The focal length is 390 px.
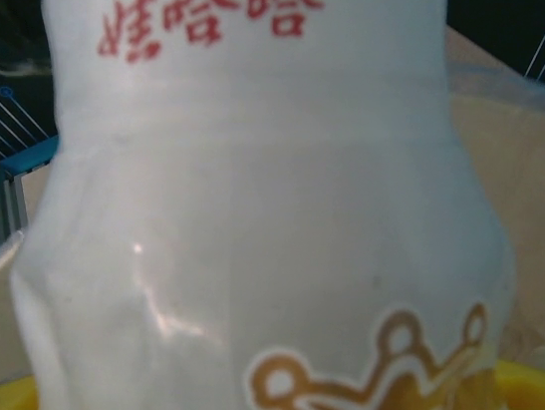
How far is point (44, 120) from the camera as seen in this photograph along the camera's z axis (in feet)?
2.049

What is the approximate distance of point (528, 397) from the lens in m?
0.068

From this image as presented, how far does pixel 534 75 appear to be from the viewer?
52.9 cm

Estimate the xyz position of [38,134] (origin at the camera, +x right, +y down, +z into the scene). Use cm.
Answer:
(-37.9, -11.4, 63.6)

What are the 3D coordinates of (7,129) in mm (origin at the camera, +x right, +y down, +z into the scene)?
(-409, -117, 607)

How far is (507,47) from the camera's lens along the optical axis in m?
0.549

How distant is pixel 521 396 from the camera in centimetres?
6.9

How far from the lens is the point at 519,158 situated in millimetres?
143

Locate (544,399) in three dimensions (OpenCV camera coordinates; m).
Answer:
(0.047, 0.033, 0.065)

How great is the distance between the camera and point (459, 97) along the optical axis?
0.140m

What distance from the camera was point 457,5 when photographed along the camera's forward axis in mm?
595

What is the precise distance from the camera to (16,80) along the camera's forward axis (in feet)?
1.848
